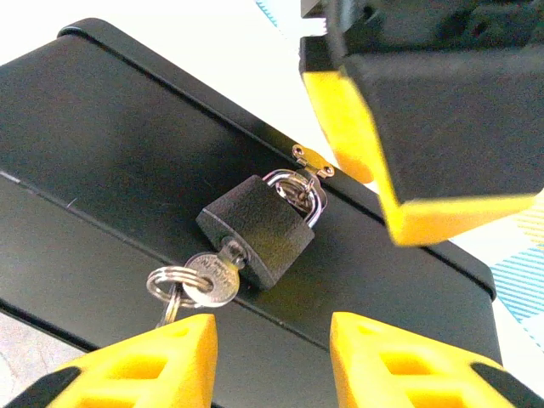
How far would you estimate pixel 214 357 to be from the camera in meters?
0.093

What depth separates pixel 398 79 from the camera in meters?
0.071

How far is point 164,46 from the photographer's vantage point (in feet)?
1.535

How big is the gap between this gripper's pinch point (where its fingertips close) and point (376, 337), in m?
0.030

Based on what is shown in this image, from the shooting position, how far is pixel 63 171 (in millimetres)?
108

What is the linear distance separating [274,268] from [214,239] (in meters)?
0.023

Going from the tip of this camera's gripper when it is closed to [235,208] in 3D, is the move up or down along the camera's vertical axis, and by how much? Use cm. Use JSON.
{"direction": "up", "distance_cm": 3.4}

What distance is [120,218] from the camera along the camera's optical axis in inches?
4.25

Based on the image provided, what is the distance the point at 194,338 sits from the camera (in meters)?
0.076

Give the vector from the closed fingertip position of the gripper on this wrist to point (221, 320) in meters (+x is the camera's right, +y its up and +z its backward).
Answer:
(-0.018, -0.007, -0.028)

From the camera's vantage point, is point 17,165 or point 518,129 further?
point 17,165

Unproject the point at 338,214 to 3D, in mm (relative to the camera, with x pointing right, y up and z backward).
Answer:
(33, -4, -154)

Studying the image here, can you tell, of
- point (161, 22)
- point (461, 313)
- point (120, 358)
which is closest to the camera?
point (120, 358)

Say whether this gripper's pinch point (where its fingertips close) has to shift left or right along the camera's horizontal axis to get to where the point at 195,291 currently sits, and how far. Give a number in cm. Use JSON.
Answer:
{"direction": "left", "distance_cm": 2.3}

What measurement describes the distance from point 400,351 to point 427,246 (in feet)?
0.367

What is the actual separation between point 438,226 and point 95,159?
0.111 metres

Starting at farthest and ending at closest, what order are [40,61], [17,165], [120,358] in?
1. [40,61]
2. [17,165]
3. [120,358]

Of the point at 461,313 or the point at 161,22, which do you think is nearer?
the point at 461,313

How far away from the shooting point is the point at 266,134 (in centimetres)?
15.8

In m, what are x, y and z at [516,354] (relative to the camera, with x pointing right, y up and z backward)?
(0.333, -0.199, -0.443)

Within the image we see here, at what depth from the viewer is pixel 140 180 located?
11.8cm

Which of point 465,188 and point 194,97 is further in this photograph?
point 194,97

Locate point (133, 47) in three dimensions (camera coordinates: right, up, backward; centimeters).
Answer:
(-6.0, 7.1, -14.8)

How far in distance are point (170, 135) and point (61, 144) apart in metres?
0.038

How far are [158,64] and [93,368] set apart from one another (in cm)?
12.9

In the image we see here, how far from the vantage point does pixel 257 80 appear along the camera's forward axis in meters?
0.531

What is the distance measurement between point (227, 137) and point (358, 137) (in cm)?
6.8
